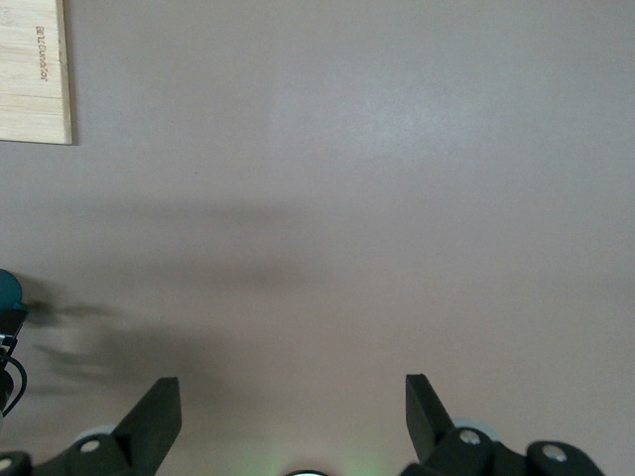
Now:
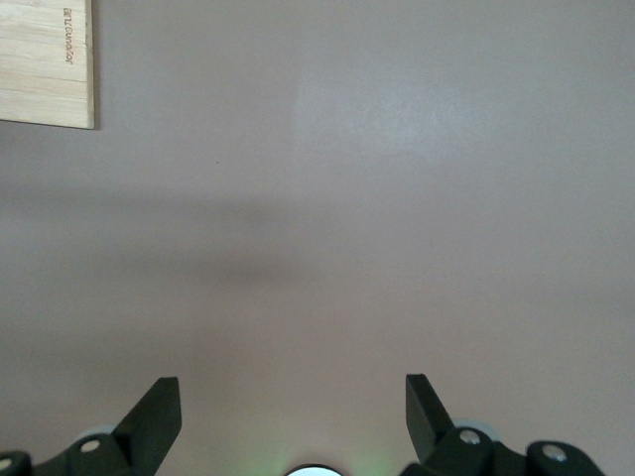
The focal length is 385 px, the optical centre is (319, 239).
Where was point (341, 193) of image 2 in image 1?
[320, 199]
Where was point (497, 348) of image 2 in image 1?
[484, 348]
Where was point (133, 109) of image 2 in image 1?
[110, 123]
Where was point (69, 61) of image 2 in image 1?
[44, 79]
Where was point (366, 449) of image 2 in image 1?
[358, 453]
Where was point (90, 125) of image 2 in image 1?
[68, 140]
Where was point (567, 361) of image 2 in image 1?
[554, 358]
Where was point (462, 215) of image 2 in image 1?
[442, 216]
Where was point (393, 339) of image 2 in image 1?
[379, 342]
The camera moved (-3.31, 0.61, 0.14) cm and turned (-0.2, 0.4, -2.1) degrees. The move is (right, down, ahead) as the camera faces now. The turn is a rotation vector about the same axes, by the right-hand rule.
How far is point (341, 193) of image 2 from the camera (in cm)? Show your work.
In image 1: (320, 199)
Lens distortion: small
With the camera's turn undone = (320, 199) rotated by (0.2, -0.4, 2.1) degrees = (319, 198)
Disparity in x = 319 - 341 = -22 px
Pixels from centre = 319 - 319 = 0 px
Depth = (focal length * move right - pixels from centre * move ahead) / disparity = (385 * (-3.31) - 0 * 0.14) / (-22) = (-1274.35 - 0) / (-22) = -1274.35 / (-22) = 57.9 cm
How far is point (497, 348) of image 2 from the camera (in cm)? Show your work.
In image 1: (484, 348)
Lens distortion: small
With the camera's turn undone = (484, 348) rotated by (0.2, -0.4, 2.1) degrees = (477, 352)
Disparity in x = 477 - 497 = -20 px
Pixels from centre = 477 - 319 = 158 px
Depth = (focal length * move right - pixels from centre * move ahead) / disparity = (385 * (-3.31) - 158 * 0.14) / (-20) = (-1274.35 - 22.12) / (-20) = -1296.47 / (-20) = 64.8 cm
